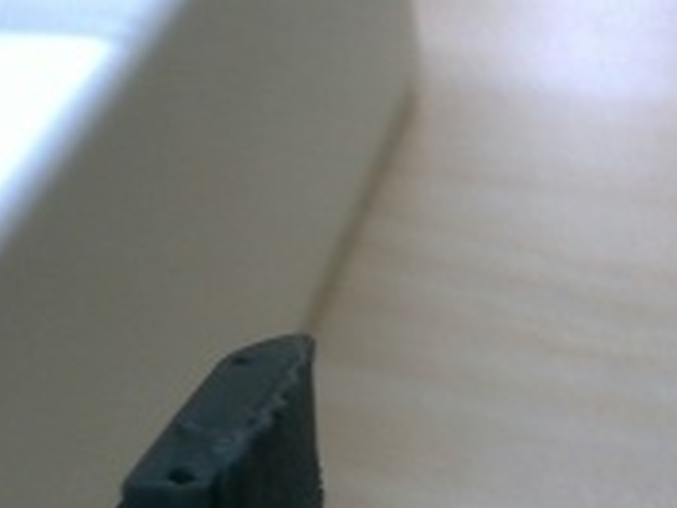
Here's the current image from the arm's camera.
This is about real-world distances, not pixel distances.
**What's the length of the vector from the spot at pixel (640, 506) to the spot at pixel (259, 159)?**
3.8in

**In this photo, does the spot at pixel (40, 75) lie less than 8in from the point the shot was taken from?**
no

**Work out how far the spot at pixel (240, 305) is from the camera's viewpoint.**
6.6in

